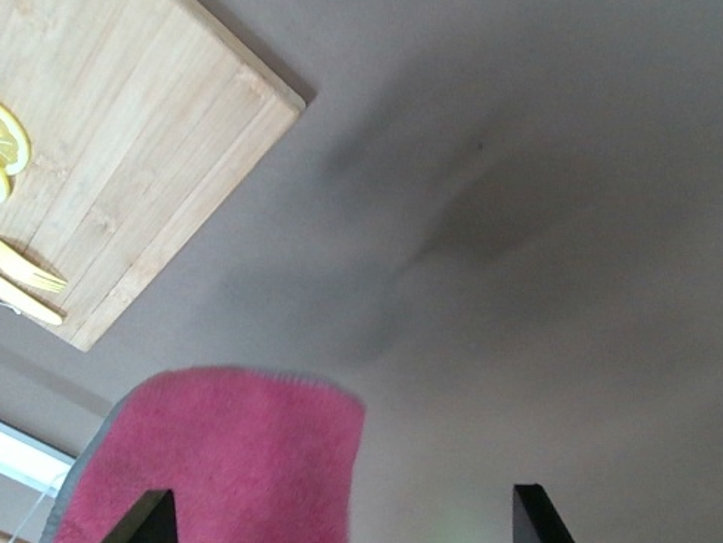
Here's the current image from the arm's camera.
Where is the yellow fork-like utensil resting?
It is on the wooden board.
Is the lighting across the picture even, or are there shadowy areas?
Uneven, with soft shadows
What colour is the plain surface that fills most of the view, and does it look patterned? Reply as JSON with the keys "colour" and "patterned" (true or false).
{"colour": "grey", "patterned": false}
Which one's further back, the surface at (633,471) or the cloth seen at (229,499)? Reply in plain English.
the surface at (633,471)
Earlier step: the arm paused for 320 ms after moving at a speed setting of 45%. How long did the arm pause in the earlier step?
320 ms
